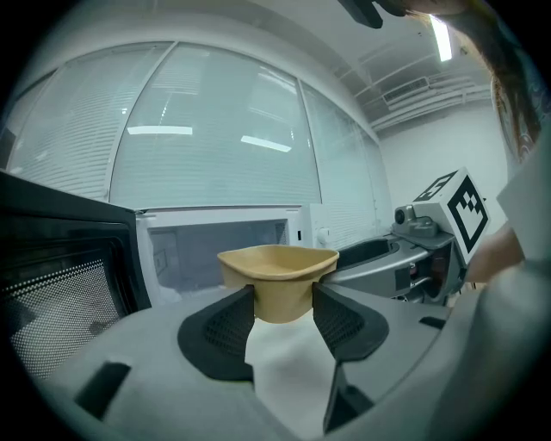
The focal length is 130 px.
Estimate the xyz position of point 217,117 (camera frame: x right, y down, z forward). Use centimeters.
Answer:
(-30.7, -50.9, 50.0)

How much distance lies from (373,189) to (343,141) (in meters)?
0.757

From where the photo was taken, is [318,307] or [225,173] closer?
[318,307]

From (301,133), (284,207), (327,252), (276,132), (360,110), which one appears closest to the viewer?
(327,252)

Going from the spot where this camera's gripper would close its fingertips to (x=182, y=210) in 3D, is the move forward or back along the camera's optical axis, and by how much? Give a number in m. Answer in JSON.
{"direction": "forward", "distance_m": 0.077}

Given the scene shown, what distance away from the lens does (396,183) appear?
1941mm

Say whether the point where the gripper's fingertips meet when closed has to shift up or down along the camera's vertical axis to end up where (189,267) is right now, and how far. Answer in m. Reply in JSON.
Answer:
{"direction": "down", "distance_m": 0.111}

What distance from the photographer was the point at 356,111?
1.553 metres

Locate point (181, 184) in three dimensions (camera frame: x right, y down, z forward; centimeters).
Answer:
(-38.4, -14.3, 42.4)

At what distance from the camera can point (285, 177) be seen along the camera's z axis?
0.698 meters

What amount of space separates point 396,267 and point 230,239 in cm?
49.6

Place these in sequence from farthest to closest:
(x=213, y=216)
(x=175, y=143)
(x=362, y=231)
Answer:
(x=362, y=231)
(x=175, y=143)
(x=213, y=216)

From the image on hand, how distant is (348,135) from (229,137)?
1359mm

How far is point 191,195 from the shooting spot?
44.7cm

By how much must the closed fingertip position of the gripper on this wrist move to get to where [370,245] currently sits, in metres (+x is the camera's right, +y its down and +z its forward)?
(0.116, -0.021, 0.047)

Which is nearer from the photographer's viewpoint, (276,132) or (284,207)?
(284,207)

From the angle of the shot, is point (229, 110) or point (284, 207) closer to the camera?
point (284, 207)

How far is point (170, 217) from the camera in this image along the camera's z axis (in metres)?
0.177

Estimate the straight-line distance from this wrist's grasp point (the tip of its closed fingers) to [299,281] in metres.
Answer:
0.026

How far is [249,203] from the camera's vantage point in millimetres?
581

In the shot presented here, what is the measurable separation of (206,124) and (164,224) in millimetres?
566

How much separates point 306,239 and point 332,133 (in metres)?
1.207

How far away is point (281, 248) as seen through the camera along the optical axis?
0.179m

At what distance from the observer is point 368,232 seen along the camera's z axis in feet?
4.119

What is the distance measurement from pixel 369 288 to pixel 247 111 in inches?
34.45

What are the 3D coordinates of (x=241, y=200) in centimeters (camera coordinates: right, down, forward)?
(-17.2, -9.5, 56.1)

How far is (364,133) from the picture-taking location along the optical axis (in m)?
1.619
